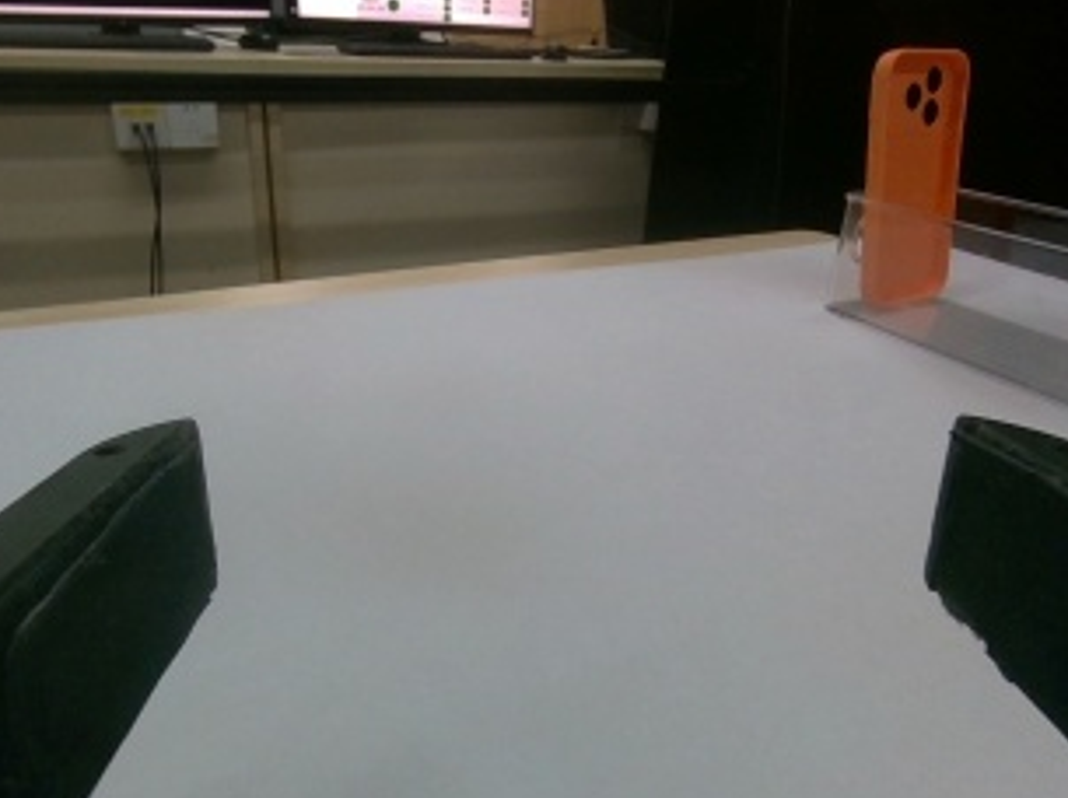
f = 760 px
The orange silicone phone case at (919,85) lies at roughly 0.46 metres from the camera.
